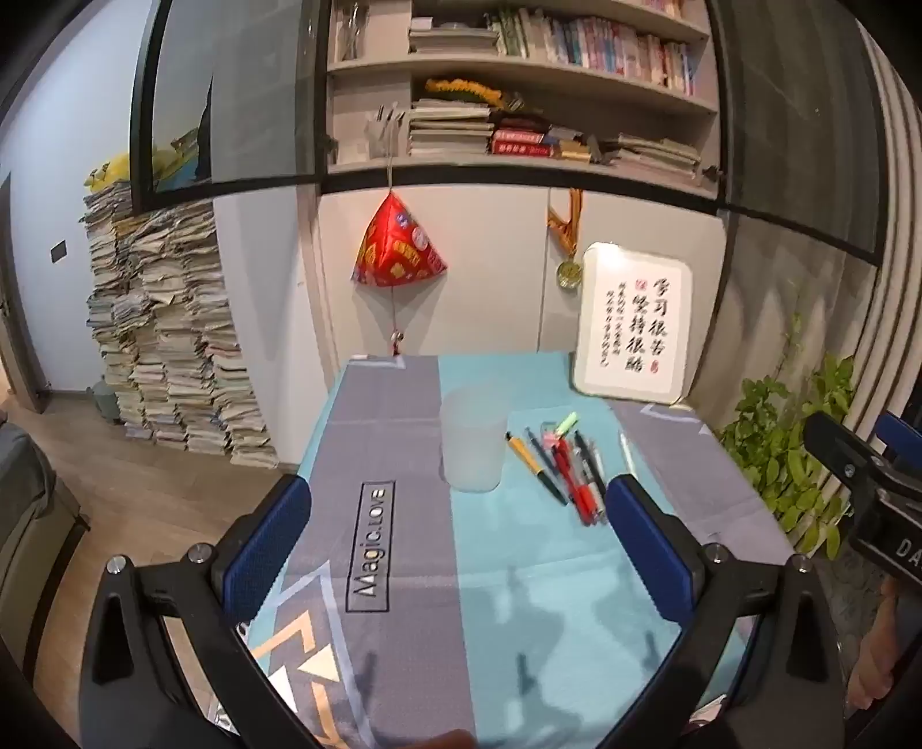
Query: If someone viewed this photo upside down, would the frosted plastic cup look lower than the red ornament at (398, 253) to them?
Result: No.
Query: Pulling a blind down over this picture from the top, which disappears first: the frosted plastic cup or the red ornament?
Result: The red ornament.
